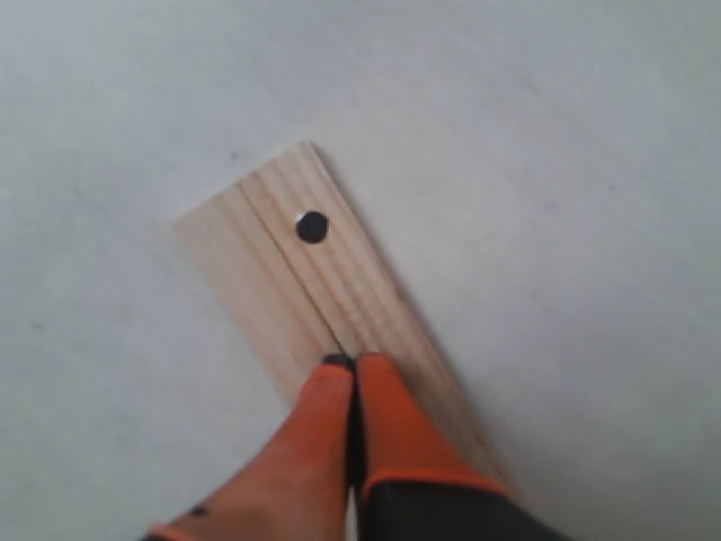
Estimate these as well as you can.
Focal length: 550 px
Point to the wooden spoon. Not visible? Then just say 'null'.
null
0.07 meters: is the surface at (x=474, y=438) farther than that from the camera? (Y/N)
Y
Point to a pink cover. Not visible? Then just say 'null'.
null
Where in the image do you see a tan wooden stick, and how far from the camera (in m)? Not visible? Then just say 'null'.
(x=328, y=293), 0.128 meters
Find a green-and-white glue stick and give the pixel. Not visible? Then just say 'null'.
null
